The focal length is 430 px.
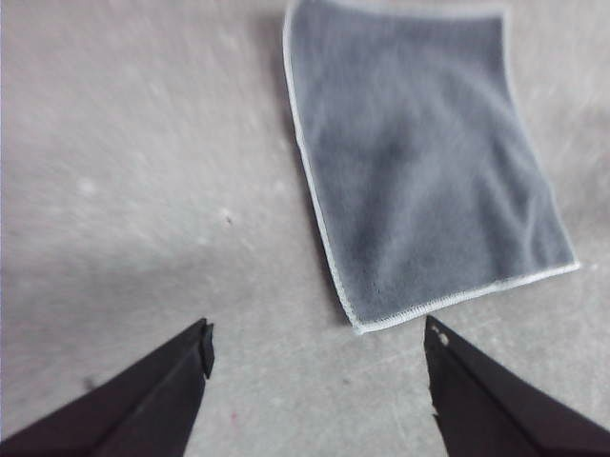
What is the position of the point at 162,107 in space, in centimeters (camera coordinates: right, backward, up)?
(-10.0, -28.2, 7.9)

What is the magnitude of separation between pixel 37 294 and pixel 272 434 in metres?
0.146

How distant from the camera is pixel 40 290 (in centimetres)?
22.7

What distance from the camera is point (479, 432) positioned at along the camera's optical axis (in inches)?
3.55

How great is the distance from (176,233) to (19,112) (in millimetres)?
112

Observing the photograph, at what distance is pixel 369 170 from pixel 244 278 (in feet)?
0.401

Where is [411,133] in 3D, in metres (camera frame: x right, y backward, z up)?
(0.075, -0.346, 0.075)

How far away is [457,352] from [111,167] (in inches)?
9.03

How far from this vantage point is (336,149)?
12.43 inches

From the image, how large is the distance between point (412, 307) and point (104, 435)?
0.243 metres

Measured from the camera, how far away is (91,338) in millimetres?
228

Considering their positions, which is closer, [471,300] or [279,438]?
[279,438]

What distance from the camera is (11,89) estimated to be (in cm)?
25.3

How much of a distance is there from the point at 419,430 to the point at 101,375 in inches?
7.47

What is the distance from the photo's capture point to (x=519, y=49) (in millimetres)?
437

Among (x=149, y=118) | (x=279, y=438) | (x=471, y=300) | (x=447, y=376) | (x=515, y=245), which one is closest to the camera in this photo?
(x=447, y=376)

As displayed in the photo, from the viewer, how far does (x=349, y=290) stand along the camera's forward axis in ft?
0.912

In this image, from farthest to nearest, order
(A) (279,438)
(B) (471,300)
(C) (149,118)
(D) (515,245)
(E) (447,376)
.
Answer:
(D) (515,245) > (B) (471,300) > (C) (149,118) > (A) (279,438) > (E) (447,376)

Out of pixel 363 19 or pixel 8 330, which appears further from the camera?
pixel 363 19

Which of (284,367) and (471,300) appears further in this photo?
(471,300)

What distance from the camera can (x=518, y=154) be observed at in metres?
0.382

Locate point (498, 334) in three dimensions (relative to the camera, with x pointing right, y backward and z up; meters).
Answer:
(0.131, -0.316, -0.078)

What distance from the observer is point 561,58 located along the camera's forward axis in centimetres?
45.6
